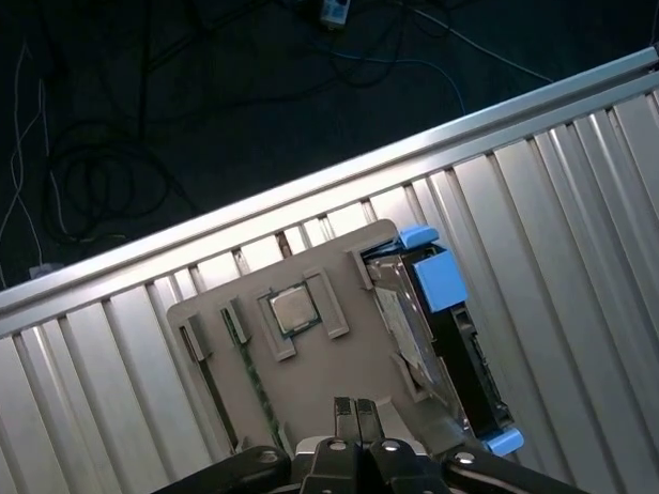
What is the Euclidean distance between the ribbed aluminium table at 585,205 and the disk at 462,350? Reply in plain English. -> About 24.9 cm apart.
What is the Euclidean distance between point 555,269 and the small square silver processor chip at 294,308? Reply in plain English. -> About 23.3 cm apart.
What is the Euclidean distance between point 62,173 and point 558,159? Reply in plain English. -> About 125.5 cm apart.
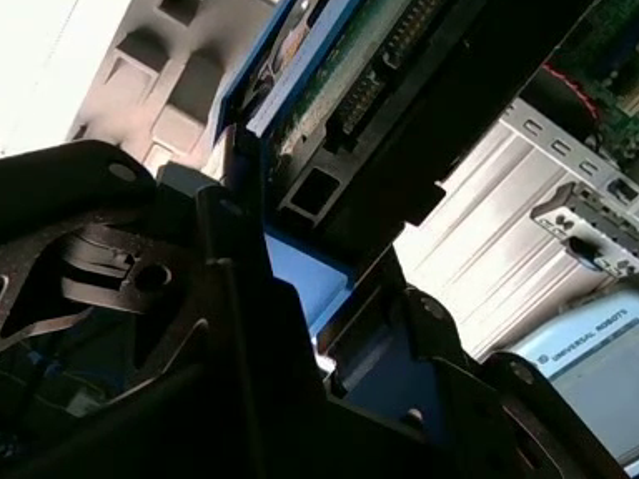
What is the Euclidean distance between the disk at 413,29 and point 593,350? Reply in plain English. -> About 60.4 cm apart.
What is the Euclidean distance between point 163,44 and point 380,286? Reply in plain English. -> About 42.9 cm apart.
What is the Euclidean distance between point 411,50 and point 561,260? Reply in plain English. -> About 56.0 cm apart.
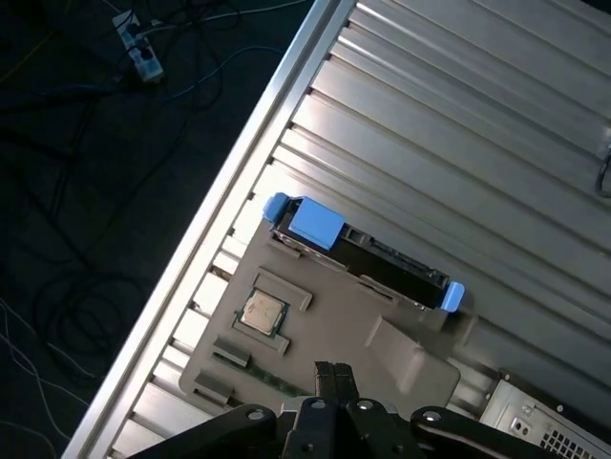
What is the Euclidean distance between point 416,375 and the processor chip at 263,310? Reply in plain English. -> About 16.5 cm apart.
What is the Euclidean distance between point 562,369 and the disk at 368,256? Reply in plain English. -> About 29.3 cm apart.
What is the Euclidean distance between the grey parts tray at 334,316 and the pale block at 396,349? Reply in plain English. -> About 9.5 cm apart.
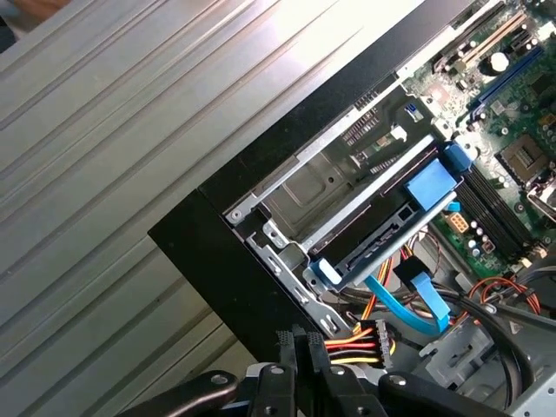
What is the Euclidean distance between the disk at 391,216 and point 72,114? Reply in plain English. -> About 33.0 cm apart.
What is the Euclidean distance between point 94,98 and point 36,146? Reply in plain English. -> About 7.5 cm apart.
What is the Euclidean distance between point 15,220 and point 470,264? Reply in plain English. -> About 46.5 cm apart.
